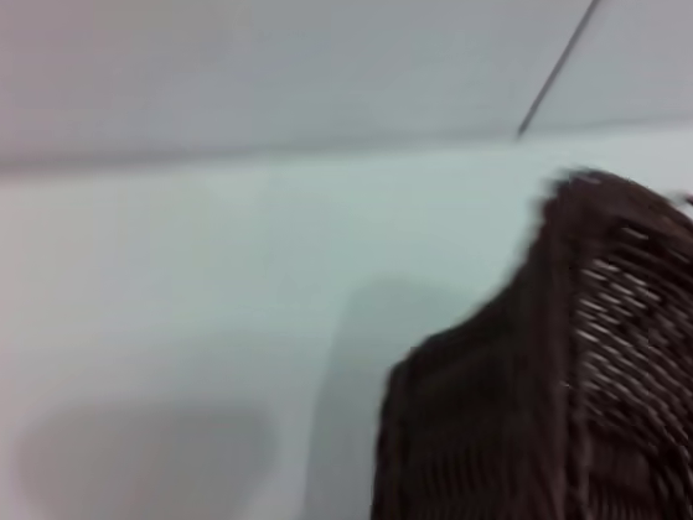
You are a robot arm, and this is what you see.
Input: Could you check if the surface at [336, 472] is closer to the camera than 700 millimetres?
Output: Yes.
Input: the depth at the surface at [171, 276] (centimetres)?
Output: It's 38.2 centimetres away.
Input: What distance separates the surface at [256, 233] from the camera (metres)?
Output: 0.407 metres from the camera.
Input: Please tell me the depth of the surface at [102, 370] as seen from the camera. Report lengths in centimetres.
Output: 34.7 centimetres.
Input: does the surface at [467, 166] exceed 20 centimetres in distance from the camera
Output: Yes.
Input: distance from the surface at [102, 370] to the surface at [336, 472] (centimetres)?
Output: Roughly 11.7 centimetres.
